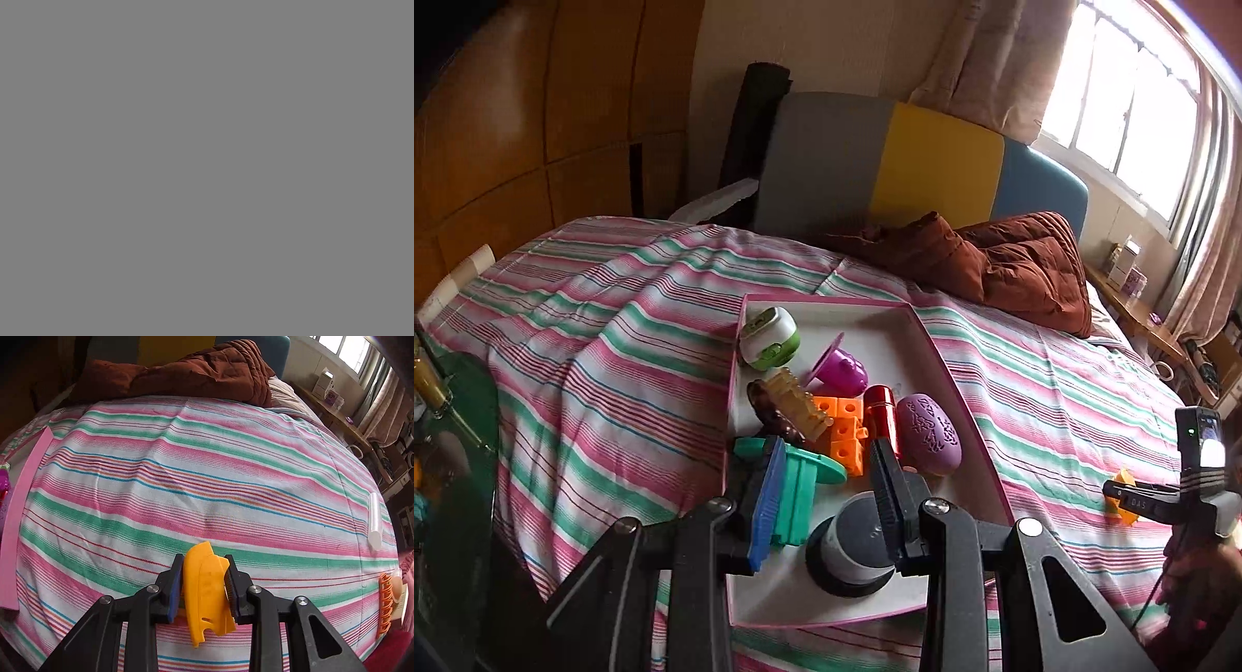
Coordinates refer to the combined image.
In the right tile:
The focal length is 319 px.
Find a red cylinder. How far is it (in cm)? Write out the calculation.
Location: (880, 416)
Edges: (863, 422), (895, 419)
Span in pixels = √((895 - 863)² + (422 - 419)²) = 32 px
Actual span ≈ 2.5 cm
Distance = focal length · actual span / span in pixels = 319 · 2.5 / 32 = 24.9 cm
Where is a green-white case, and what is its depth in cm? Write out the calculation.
Location: (770, 337)
Edges: (740, 354), (797, 326)
Span in pixels = √((797 - 740)² + (354 - 326)²) = 64 px
Actual span ≈ 5.2 cm
Distance = focal length · actual span / span in pixels = 319 · 5.2 / 64 = 25.9 cm
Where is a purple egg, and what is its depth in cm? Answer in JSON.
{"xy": [928, 433], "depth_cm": 22.3}
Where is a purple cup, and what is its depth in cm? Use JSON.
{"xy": [840, 372], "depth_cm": 25.2}
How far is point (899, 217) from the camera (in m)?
0.886
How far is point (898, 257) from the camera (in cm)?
44.8
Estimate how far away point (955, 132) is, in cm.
72.9
